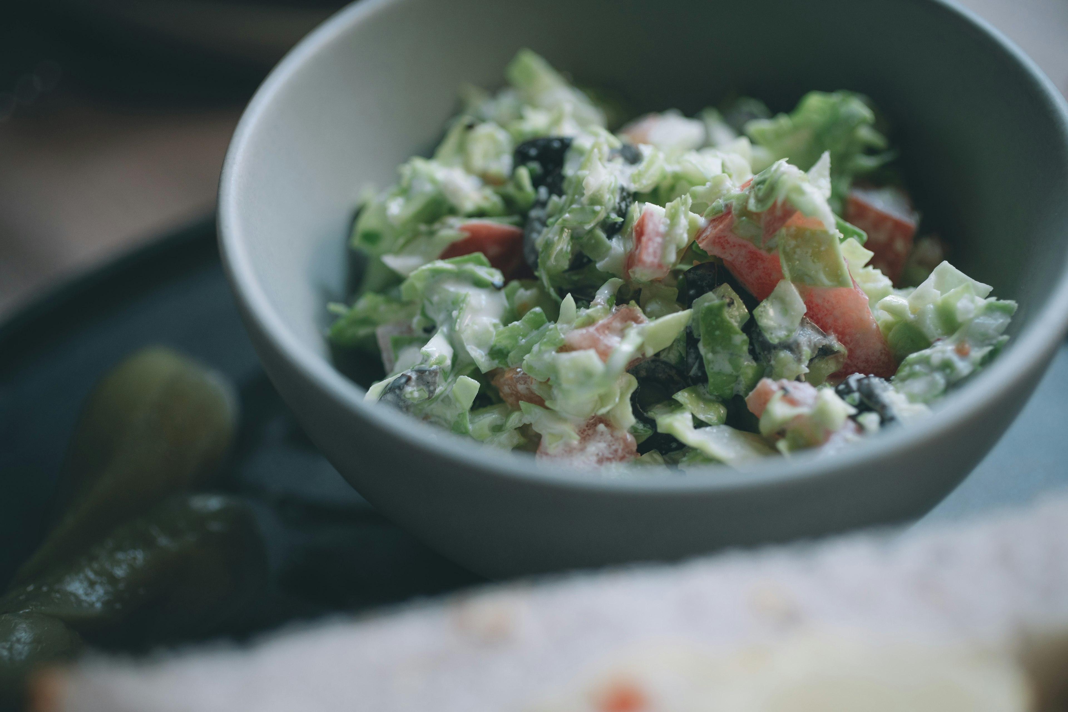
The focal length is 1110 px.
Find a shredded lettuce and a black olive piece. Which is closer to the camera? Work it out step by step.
Shredded lettuce: at (826, 134), depth ≈ 18.7 cm
Black olive piece: at (794, 344), depth ≈ 15.3 cm
Compare the depths: 15.3 < 18.7
Closer to the camera: black olive piece
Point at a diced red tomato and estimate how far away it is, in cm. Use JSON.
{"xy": [801, 421], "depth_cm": 14.5}
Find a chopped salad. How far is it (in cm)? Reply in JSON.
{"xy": [660, 280], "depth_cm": 16.1}
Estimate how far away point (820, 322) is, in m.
0.159
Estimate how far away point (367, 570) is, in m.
0.183
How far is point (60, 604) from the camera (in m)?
0.169
